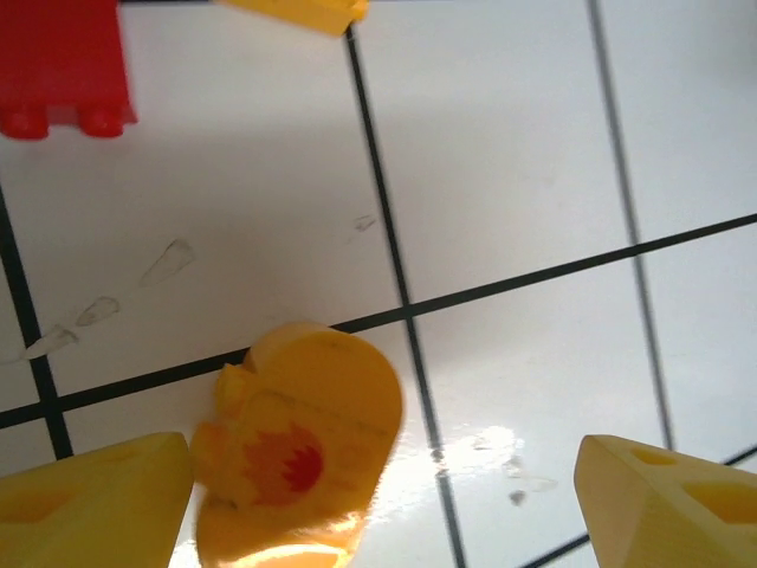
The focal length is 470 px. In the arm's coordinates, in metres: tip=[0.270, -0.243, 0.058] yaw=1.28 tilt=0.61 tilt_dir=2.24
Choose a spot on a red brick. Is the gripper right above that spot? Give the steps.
Red brick: at (62, 64)
Where the gripper would land: (321, 406)
Offset right in the picture ~ -0.063 m
Offset up in the picture ~ 0.085 m
Picture right, in the arm's axes = (cos(yaw), sin(yaw)) = (cos(1.28), sin(1.28)) = (0.287, 0.958)
Picture up, in the arm's axes = (-sin(yaw), cos(yaw)) = (-0.958, 0.287)
Move = offset right * picture right + offset up * picture up = -0.063 * (0.287, 0.958) + 0.085 * (-0.958, 0.287) = (-0.100, -0.036) m
New position = tip + move = (0.270, -0.243) + (-0.100, -0.036) = (0.170, -0.279) m
Length of the move = sqrt((-0.100)**2 + (-0.036)**2) = 0.106 m
Lined up (within 0.02 m)? 0.106 >= 0.02, so no
